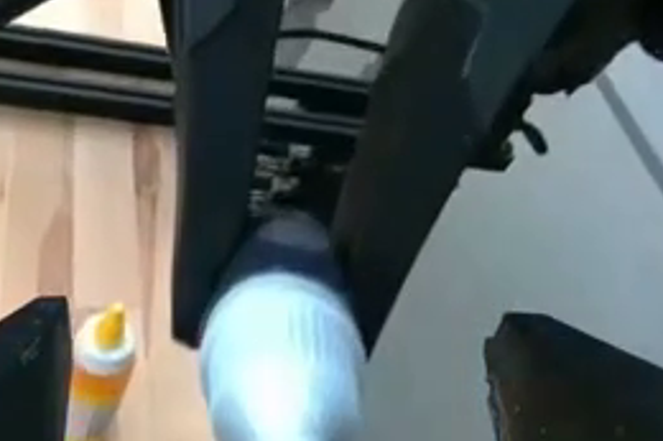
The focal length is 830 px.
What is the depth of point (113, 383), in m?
0.400
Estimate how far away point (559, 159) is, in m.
2.306
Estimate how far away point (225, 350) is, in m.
0.086
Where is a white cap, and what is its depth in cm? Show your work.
Position in the image: (284, 350)
Endpoints: (202, 386), (358, 386)
Size in pixels = 358 − 202 = 156 px
Actual size ≈ 1.6 cm
Distance = focal length × actual size ÷ size in pixels = 830 × 1.6 ÷ 156 = 8.5 cm
